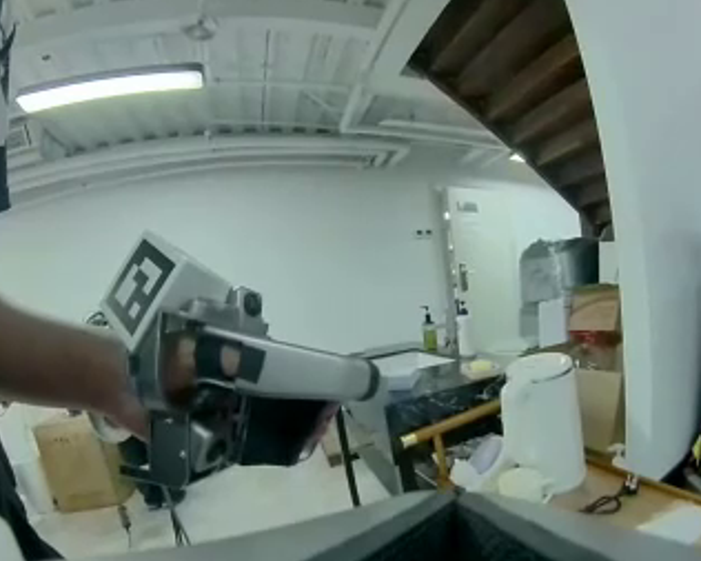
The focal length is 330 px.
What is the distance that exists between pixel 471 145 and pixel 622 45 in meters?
2.735

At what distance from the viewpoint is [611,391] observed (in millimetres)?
767

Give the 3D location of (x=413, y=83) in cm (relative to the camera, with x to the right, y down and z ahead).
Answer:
(38.0, -145.9, 234.1)

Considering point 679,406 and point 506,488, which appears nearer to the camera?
point 506,488

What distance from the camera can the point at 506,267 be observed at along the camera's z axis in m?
3.705

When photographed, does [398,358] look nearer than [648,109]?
No

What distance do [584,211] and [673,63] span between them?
76.98 inches

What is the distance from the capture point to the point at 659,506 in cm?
31.7

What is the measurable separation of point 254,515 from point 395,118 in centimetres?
330.2

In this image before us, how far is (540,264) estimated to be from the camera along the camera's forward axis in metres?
2.036

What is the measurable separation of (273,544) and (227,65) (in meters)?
2.949

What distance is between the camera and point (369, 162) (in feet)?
11.801

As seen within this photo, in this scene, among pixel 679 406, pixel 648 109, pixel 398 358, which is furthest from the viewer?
pixel 398 358

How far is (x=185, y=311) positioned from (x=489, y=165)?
4.288 m

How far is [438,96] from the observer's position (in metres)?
2.500

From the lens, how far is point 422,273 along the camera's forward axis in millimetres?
3585

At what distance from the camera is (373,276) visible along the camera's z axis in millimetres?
3501

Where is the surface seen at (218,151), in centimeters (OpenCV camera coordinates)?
(-112.6, -106.5, 288.0)

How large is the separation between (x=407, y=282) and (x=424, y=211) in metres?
0.829

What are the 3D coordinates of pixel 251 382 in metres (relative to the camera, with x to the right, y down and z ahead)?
(-0.056, 0.054, 0.187)

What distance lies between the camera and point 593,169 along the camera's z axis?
2102 mm

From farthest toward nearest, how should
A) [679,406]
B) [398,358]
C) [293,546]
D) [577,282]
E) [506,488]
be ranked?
1. [577,282]
2. [398,358]
3. [679,406]
4. [506,488]
5. [293,546]

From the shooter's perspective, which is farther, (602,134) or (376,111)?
(376,111)
